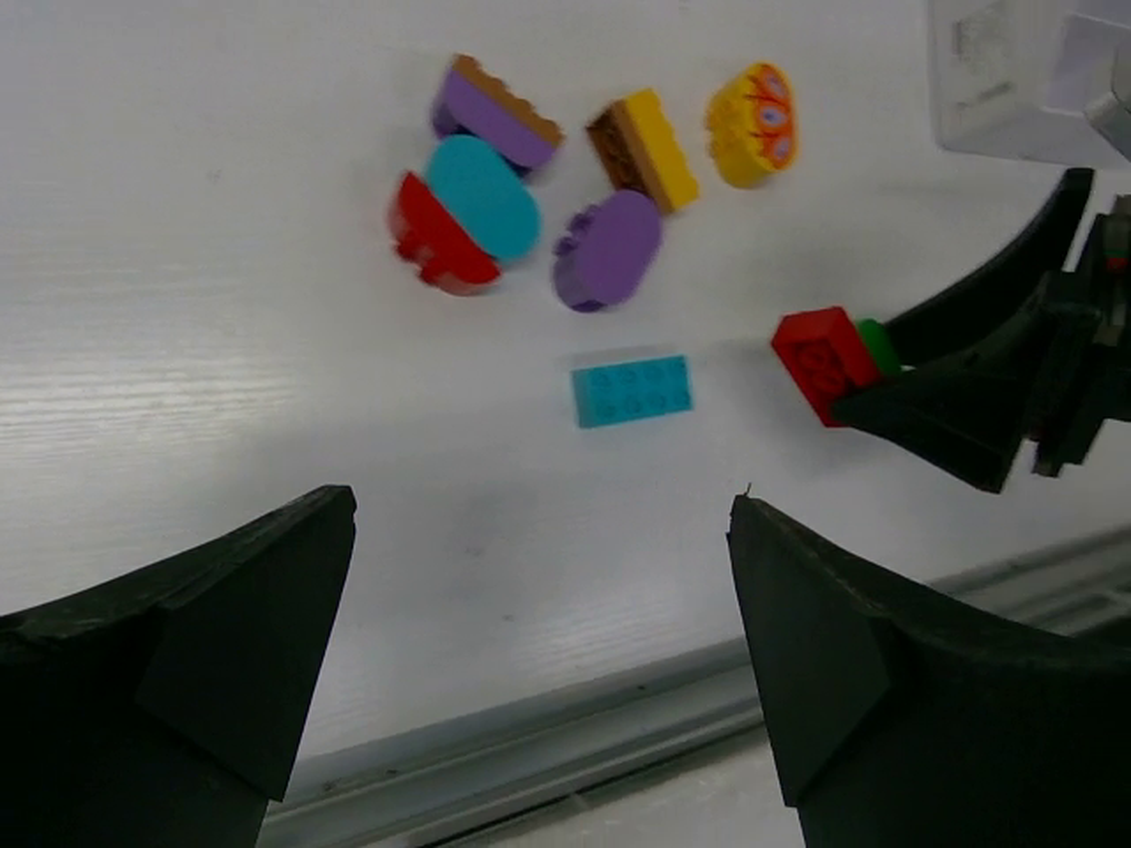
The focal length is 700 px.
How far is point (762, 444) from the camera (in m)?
0.427
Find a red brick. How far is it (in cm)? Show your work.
Position in the image: (819, 363)
Edge pixels: (797, 312), (851, 393)
Span in pixels = √((851 - 797)² + (393 - 312)²) = 97 px
Real span ≈ 4.7 cm
Distance from the camera = focal length · real span / span in pixels = 700 · 4.7 / 97 = 33.9 cm
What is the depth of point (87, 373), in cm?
28.7
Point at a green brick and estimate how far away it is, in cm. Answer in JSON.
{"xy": [875, 340], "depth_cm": 34.4}
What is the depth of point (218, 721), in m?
0.094
